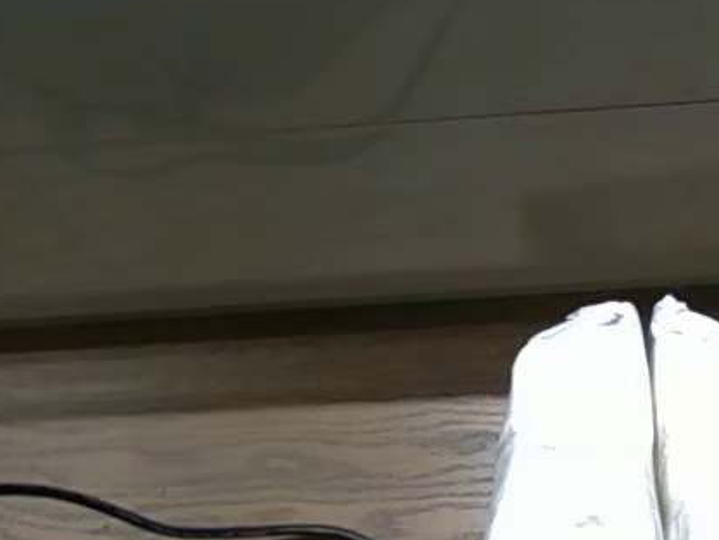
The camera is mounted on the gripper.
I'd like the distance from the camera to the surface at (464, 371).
Maybe 856 millimetres.
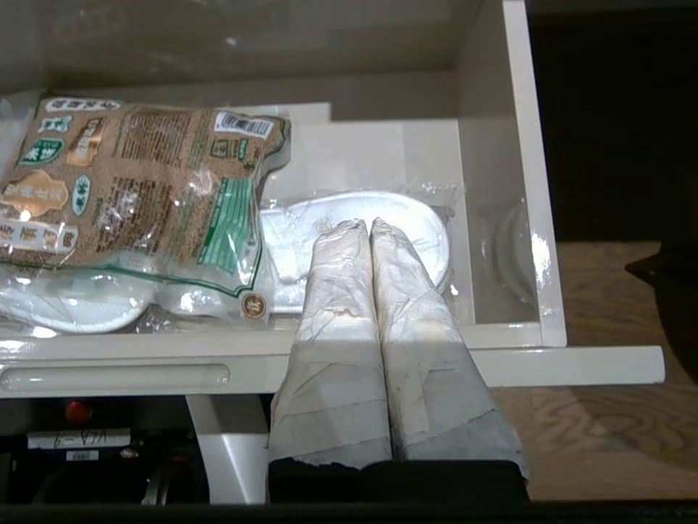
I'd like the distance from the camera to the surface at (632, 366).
Maybe 237 millimetres.
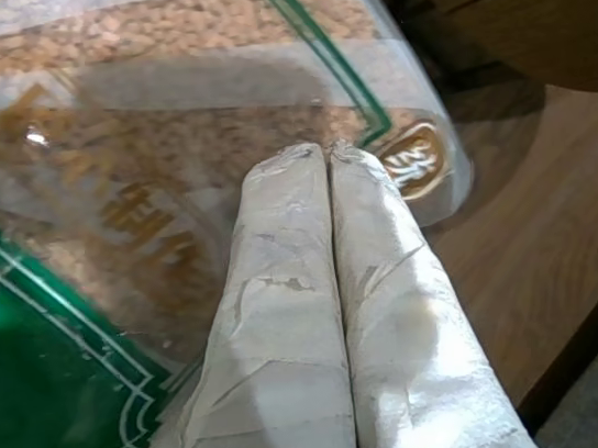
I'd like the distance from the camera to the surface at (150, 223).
Maybe 130 millimetres.
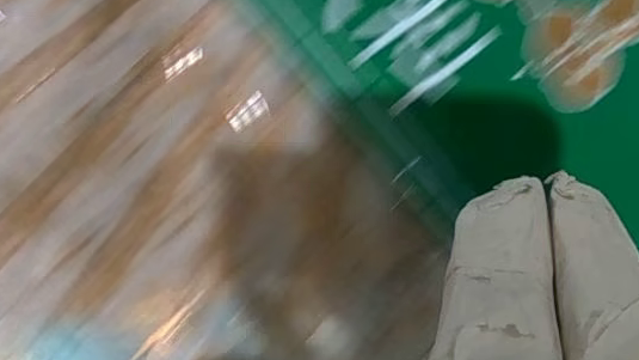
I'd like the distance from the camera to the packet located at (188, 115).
Maybe 142 millimetres.
